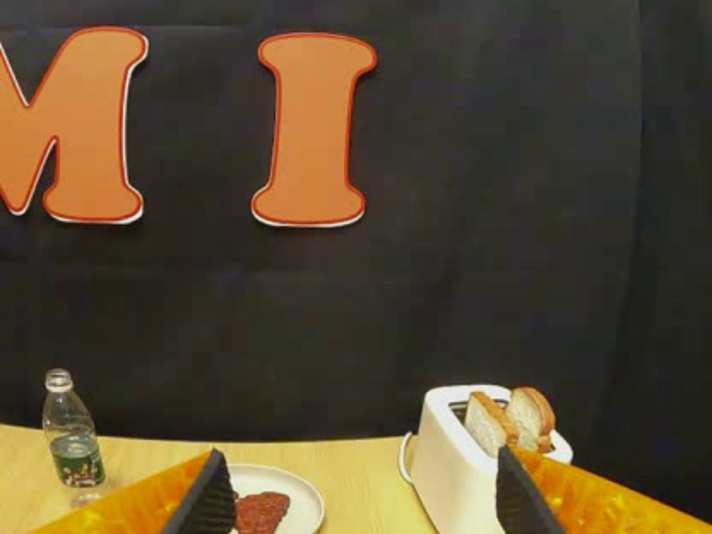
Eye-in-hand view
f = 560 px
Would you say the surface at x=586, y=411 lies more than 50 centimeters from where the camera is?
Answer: Yes
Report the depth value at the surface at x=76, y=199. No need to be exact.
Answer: Roughly 69 centimeters
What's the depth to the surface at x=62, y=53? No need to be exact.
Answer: Roughly 63 centimeters
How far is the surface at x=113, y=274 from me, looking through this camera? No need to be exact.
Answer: Roughly 73 centimeters
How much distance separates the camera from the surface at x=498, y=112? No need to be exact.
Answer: Roughly 76 centimeters
